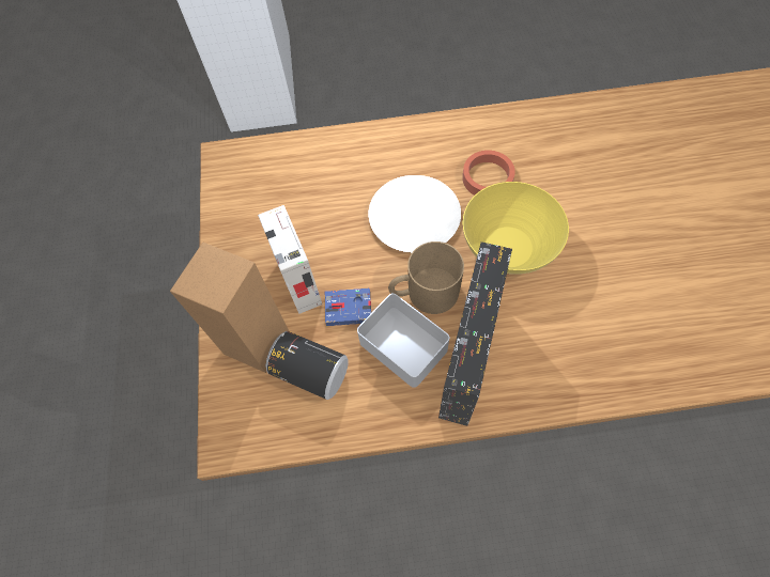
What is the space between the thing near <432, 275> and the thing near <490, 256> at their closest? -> 0.6 inches
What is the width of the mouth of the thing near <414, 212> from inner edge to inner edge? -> 6.6 inches
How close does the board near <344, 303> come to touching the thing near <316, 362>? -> 1.9 inches
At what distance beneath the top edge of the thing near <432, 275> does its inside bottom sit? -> 3.3 inches
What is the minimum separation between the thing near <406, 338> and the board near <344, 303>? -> 0.2 inches
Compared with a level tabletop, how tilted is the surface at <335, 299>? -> 2 deg
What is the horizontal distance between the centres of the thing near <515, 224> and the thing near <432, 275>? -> 6.3 inches
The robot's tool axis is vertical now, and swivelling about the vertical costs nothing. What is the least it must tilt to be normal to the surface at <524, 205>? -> 57 deg
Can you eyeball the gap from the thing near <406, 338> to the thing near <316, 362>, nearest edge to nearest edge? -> 1.4 inches
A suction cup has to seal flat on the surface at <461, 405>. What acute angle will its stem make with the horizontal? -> 0 deg
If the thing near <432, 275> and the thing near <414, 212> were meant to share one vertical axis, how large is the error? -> 6.1 inches
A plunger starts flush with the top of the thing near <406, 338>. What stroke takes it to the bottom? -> 2.1 inches
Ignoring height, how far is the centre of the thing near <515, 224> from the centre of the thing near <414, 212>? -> 7.1 inches
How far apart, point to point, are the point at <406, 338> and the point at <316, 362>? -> 6.6 inches
